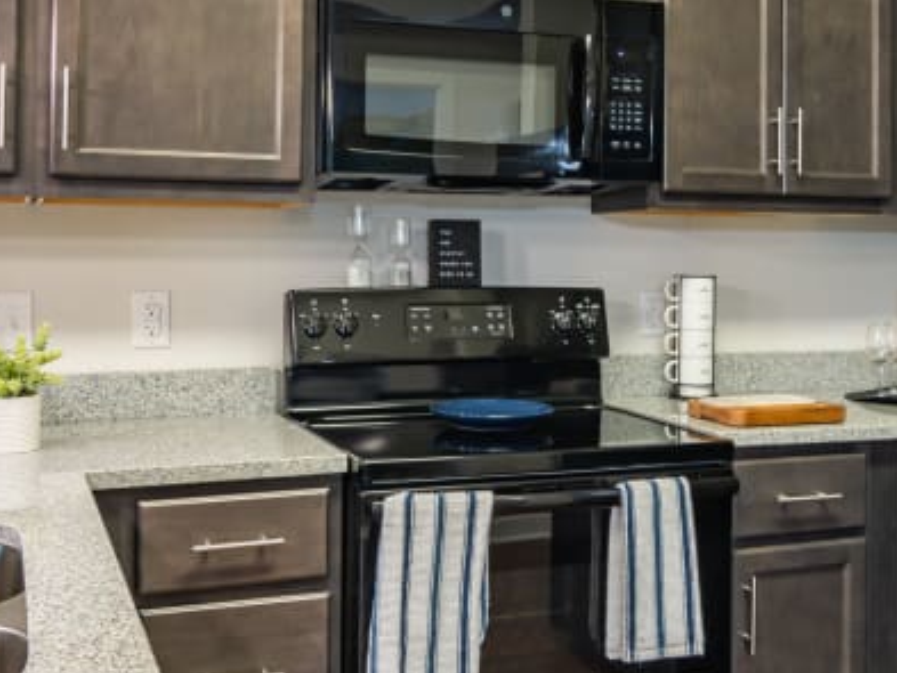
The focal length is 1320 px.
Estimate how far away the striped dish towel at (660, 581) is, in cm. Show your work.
Edge pixels: (643, 477), (655, 662)
Real size ~ 32.0 cm
Size in the image = sqrt((655 - 643)**2 + (662 - 477)**2) = 185 px
Depth = focal length * real size / size in the image = 1320 * 32.0 / 185 = 228.3 cm
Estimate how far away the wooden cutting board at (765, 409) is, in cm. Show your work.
Edge pixels: (686, 413), (846, 408)
Real size ~ 31.4 cm
Size in the image = sqrt((846 - 686)**2 + (413 - 408)**2) = 160 px
Depth = focal length * real size / size in the image = 1320 * 31.4 / 160 = 259.1 cm
